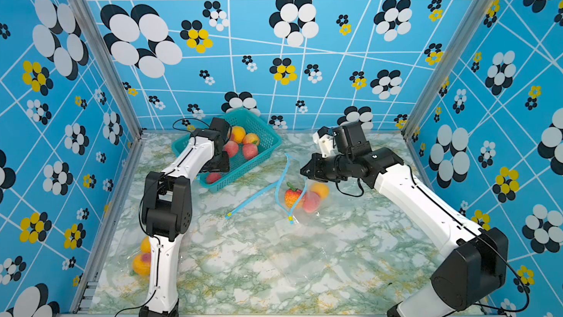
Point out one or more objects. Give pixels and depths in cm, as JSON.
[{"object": "pink fuzzy peach", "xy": [312, 202], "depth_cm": 87.9}]
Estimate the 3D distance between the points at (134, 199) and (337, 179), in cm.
72.4
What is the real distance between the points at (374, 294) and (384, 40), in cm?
80.9
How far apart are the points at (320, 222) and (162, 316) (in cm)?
55.6
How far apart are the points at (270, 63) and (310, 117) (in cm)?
31.8
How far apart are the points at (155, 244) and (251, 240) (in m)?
0.370
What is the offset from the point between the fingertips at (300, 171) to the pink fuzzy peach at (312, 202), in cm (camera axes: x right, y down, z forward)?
4.6, 9.7, 5.8
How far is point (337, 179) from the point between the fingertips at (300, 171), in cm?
13.5
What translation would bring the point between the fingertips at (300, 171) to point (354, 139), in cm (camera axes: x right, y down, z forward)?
8.9, -8.2, -18.9
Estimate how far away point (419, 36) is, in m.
0.945
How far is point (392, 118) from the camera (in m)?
1.213
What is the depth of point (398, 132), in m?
1.247
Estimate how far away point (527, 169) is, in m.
0.717
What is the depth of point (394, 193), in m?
0.542
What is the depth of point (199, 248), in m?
0.906
